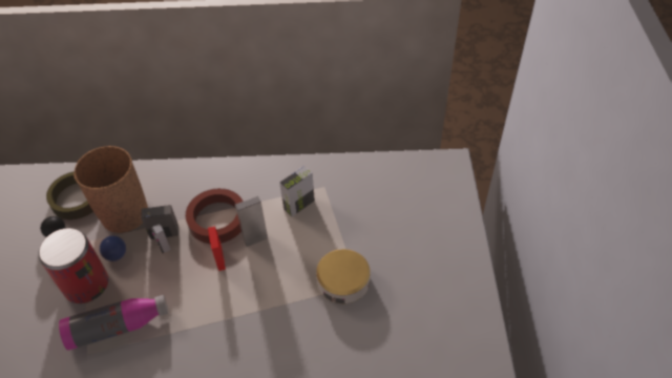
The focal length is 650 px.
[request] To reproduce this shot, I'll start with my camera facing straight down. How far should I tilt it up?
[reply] 39°
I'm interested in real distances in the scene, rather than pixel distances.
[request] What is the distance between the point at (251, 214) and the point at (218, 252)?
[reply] 7.8 cm
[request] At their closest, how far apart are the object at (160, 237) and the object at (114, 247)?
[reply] 5.0 cm
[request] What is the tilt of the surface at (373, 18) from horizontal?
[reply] 90°
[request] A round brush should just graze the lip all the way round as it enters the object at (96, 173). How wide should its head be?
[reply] 8.8 cm
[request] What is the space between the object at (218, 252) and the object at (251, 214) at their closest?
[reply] 3.8 cm
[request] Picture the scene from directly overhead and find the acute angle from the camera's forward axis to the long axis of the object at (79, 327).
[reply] 73°
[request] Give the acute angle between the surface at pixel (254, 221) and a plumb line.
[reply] 0°
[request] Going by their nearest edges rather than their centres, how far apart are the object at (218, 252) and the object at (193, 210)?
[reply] 1.1 cm
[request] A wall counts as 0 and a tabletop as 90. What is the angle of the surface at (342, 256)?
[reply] 90°
